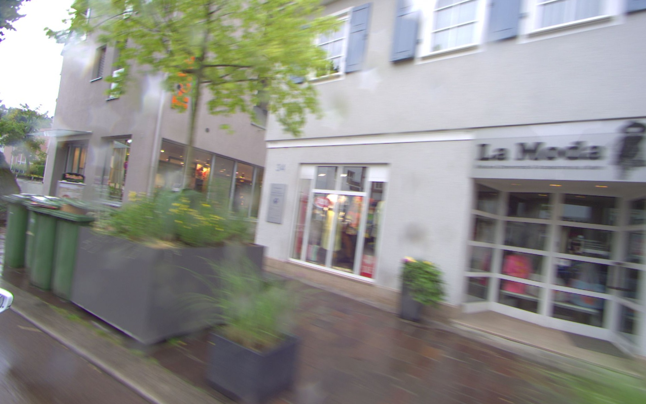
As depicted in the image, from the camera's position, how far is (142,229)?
10.9 feet

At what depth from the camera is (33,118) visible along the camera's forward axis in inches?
1822

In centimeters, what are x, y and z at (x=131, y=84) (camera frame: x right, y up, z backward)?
(-240, 151, -413)

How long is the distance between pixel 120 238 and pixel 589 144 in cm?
572

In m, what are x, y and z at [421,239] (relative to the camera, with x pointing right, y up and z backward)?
(1.63, -0.46, -5.61)

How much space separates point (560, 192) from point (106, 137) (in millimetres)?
14098

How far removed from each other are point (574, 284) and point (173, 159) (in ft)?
55.8

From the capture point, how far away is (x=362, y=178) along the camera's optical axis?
11.3 metres

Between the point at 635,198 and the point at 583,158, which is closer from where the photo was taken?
the point at 583,158

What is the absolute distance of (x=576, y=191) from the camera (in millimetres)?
5392

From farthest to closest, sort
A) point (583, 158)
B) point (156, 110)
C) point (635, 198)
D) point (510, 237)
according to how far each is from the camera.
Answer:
point (510, 237)
point (156, 110)
point (635, 198)
point (583, 158)

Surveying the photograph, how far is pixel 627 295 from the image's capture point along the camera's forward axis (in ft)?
16.6

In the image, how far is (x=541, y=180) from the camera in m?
4.61

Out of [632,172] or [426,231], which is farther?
[426,231]

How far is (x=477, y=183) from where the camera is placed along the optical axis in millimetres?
5428

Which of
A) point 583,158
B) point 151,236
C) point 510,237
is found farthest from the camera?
point 510,237

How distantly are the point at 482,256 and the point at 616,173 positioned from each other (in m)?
2.92

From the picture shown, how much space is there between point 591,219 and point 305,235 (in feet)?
33.1

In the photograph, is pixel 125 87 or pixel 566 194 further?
pixel 566 194

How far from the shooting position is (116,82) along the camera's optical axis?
3913mm

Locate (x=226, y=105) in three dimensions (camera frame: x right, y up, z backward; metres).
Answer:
(-1.10, 1.14, -3.73)

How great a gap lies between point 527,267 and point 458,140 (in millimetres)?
2692

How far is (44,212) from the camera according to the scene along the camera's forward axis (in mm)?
4042
